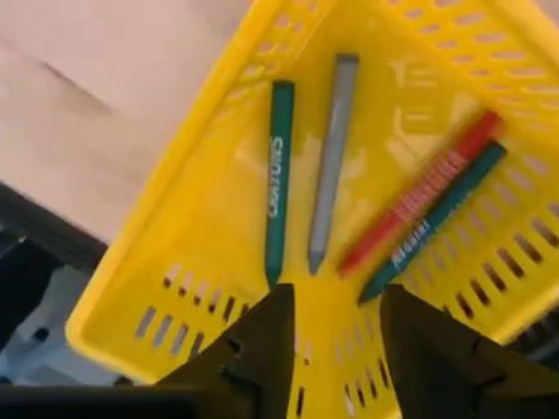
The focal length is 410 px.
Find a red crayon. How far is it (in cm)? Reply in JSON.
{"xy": [448, 163], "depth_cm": 15.3}
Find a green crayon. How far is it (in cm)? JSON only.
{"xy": [464, 184], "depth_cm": 15.6}
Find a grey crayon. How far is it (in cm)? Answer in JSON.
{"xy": [347, 63], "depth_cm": 13.7}
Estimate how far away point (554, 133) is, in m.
0.127
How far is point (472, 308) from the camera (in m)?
0.138
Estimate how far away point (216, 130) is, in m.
0.117
